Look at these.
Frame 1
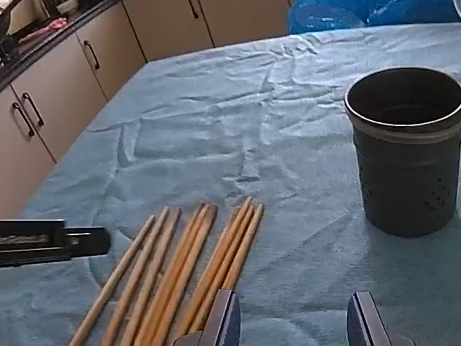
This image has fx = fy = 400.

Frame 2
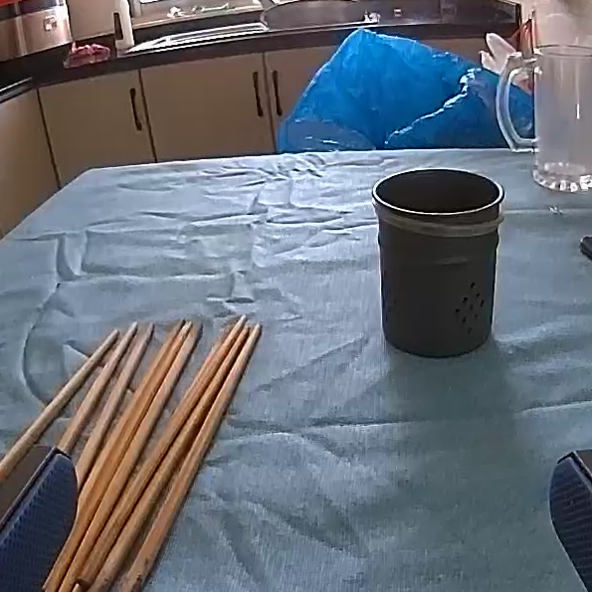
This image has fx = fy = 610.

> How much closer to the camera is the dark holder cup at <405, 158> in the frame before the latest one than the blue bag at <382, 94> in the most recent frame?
754 mm
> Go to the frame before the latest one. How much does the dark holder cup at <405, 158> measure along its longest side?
~125 mm
